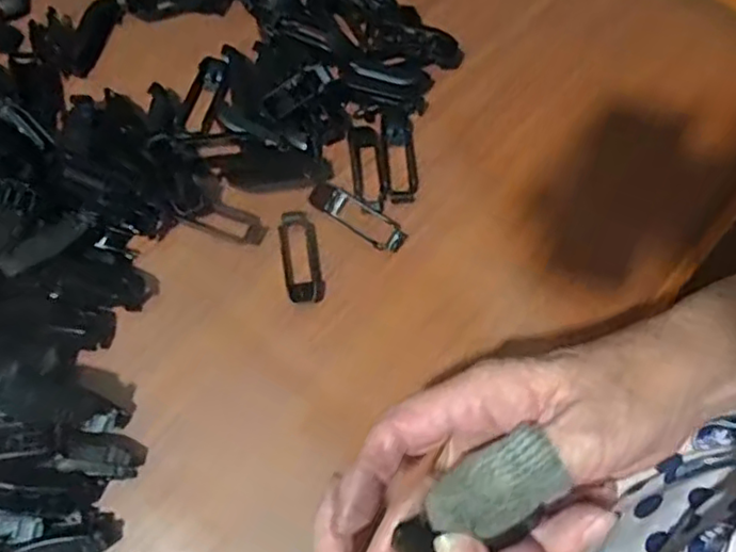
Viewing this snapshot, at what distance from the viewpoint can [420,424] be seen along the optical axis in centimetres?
24.8

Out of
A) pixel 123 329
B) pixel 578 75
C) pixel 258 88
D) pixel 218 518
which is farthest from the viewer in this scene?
pixel 578 75

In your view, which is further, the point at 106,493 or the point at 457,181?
the point at 457,181

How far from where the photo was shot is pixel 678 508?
34.8 centimetres

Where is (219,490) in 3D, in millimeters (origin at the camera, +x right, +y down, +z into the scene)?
(-73, 105, 334)

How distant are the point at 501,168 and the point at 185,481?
0.254 meters

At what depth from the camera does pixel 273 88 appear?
1.314ft

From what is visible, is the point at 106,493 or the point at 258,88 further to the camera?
the point at 258,88

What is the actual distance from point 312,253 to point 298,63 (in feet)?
0.377

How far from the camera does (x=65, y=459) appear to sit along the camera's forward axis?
1.061 feet

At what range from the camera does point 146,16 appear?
1.448 ft

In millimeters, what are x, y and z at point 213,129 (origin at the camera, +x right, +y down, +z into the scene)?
(-91, -86, 401)

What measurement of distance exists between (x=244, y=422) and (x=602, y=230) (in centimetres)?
23.1

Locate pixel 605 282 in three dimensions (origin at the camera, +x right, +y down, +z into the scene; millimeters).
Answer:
(134, 4, 386)

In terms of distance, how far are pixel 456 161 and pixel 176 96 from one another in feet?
0.574

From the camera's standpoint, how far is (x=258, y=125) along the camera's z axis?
39.5 centimetres

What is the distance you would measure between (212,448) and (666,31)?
39.3cm

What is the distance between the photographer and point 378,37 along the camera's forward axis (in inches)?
16.85

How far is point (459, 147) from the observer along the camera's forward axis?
1.383 ft

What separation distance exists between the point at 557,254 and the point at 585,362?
155 millimetres

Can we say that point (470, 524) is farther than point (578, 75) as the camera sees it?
No

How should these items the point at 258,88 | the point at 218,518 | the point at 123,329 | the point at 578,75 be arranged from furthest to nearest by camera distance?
1. the point at 578,75
2. the point at 258,88
3. the point at 123,329
4. the point at 218,518

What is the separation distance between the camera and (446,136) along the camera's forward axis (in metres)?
0.422
